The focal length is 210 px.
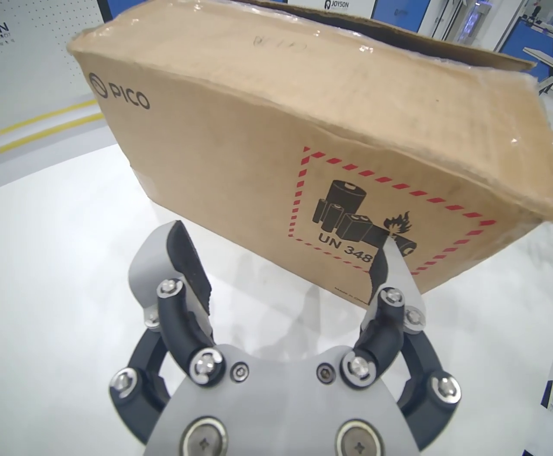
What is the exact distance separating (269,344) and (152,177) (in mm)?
199

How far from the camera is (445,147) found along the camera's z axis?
8.4 cm

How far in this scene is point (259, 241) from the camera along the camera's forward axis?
0.659ft

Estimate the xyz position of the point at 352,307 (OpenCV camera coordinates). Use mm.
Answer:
(71, 78, 203)

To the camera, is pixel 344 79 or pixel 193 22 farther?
pixel 193 22

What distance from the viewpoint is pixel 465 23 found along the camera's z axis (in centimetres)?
339.3

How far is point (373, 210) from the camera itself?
0.363 feet

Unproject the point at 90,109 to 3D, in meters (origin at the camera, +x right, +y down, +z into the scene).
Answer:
(-1.450, -0.904, 1.456)

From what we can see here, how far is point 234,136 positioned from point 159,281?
0.284 feet

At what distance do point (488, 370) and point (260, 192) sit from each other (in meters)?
0.27

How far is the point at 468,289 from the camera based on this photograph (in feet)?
0.73

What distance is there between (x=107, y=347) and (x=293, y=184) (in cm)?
20.7

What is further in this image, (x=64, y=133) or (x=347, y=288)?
(x=64, y=133)

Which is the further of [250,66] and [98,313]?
[98,313]

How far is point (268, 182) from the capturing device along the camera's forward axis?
0.437 feet

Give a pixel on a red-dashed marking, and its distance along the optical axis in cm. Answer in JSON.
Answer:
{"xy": [380, 224], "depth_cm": 11.5}

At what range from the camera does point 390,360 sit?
6.5 cm

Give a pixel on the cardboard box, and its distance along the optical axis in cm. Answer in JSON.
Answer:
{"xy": [301, 129], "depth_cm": 9.7}

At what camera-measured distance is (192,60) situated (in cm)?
10.9
